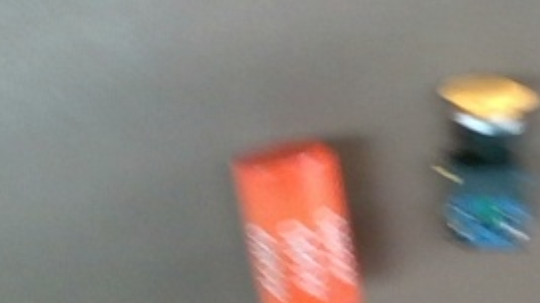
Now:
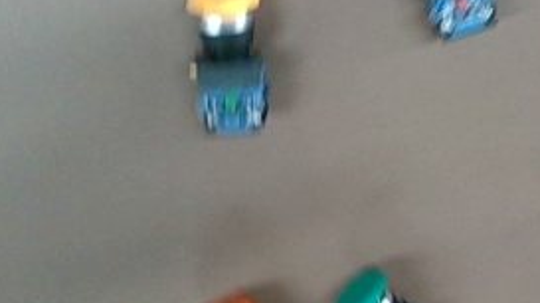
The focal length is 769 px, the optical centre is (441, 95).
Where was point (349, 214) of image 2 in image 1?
out of view
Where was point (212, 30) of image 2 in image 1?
[475, 130]
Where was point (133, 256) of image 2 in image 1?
out of view
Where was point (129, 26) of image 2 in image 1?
[374, 119]
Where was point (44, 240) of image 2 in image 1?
out of view
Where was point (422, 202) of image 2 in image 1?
out of view
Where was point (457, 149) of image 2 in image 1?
out of view
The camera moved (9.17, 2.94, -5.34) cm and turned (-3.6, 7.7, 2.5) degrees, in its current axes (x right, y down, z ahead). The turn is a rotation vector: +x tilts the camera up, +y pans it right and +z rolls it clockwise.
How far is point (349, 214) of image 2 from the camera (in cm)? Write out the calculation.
Match in image 1: out of view, so can't triangulate
Depth ~ 47.8 cm
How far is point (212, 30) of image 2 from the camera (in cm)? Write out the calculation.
Match in image 1: (475, 130)
Lens distortion: small
Without the rotation = (475, 130) rotated by (3.6, -7.7, -2.5) degrees = (372, 82)
Shift in x = 372 - 212 = 160 px
Pixels from centre = 372 - 441 = -69 px
Depth = (focal length * move right - pixels from centre * move ahead) / shift = (769 * 9.17 - (-69) * (-5.34)) / 160 = (7051.73 - 368.46) / 160 = 6683.27 / 160 = 41.8 cm
